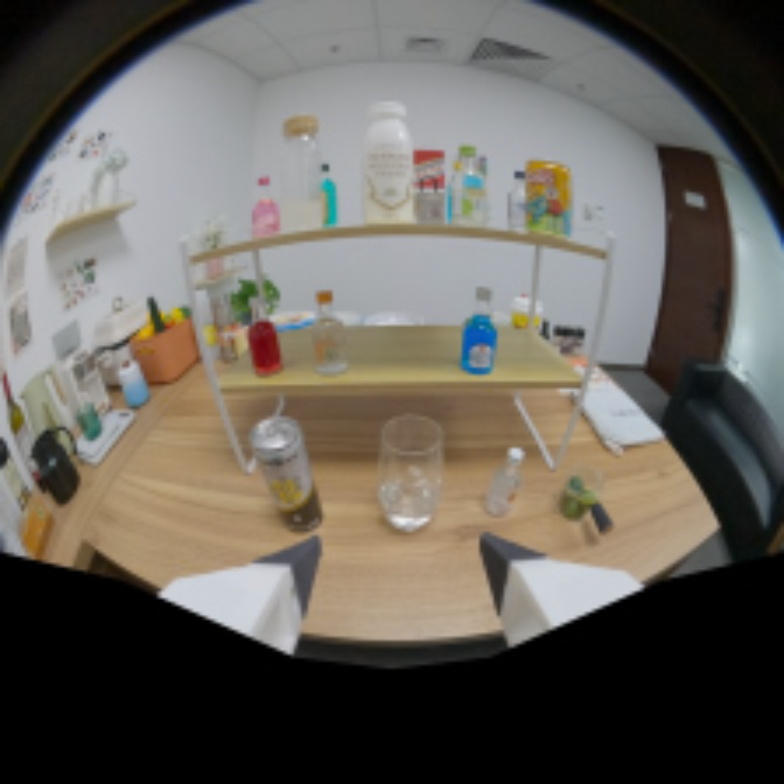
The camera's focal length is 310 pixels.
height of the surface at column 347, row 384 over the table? 0.156 meters
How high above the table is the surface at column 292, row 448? 0.136 meters
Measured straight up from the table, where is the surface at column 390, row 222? 0.330 meters
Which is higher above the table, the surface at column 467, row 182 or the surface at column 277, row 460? the surface at column 467, row 182
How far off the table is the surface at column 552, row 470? 0.000 meters
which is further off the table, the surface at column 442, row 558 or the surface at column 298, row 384 the surface at column 298, row 384
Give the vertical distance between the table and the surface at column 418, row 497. 0.076 meters
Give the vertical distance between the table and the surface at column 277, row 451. 0.139 meters
